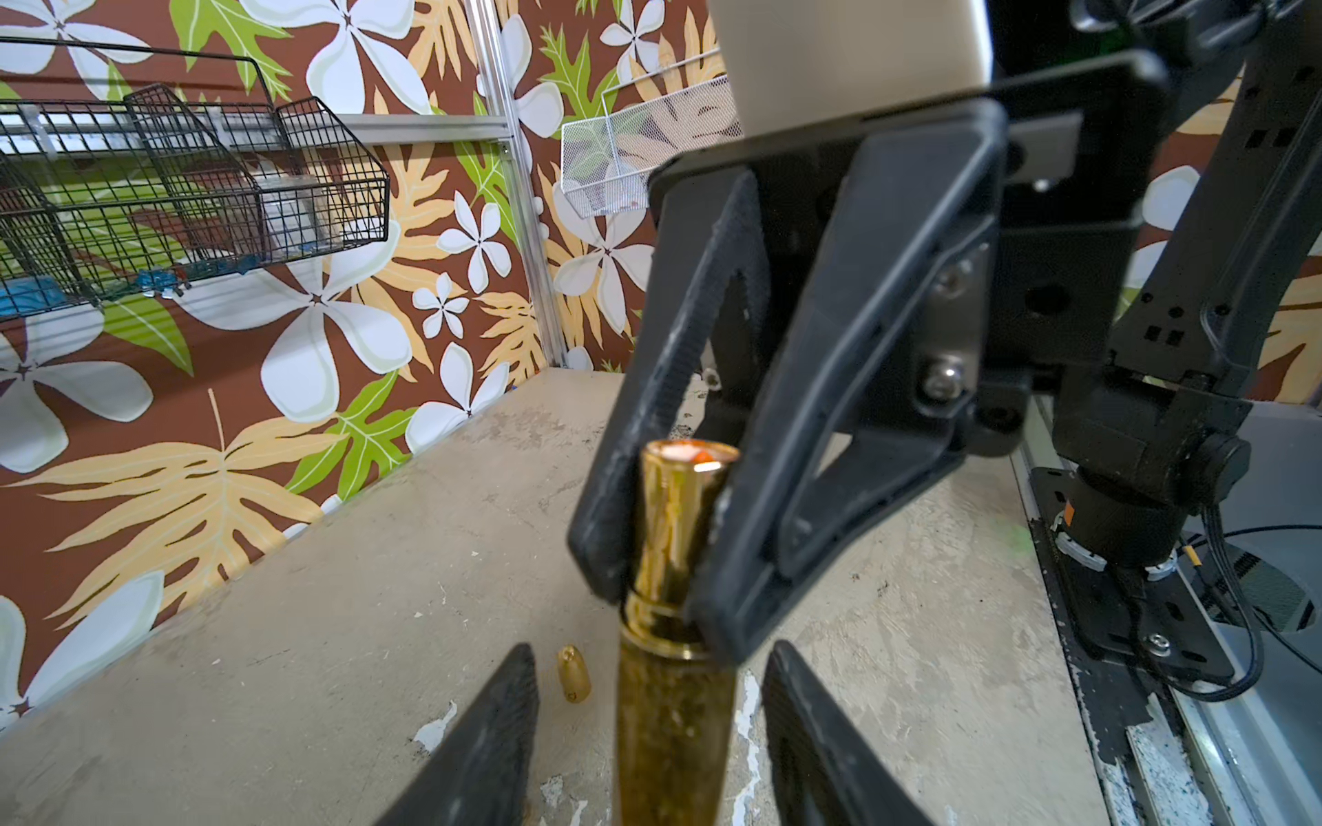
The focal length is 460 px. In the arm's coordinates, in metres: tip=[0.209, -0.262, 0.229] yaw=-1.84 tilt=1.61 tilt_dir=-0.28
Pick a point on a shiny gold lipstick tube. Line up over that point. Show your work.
Shiny gold lipstick tube: at (658, 661)
Spot straight below the gripper: (657, 667)
Error right in the picture ~ 0.004 m
Error up in the picture ~ -0.021 m
Picture right, in the arm's axes = (cos(yaw), sin(yaw)) = (cos(-1.84), sin(-1.84)) = (-0.266, -0.964)
Picture up, in the arm's axes = (-sin(yaw), cos(yaw)) = (0.964, -0.266)
Move = error right * picture right + error up * picture up = 0.004 * (-0.266, -0.964) + (-0.021) * (0.964, -0.266) = (-0.021, 0.002) m
Target = tip + move = (0.209, -0.262) + (-0.021, 0.002) = (0.188, -0.260) m
Length of the move = sqrt((-0.021)**2 + 0.002**2) = 0.021 m
Lined up already (within 0.02 m)? 0.021 >= 0.02, so no
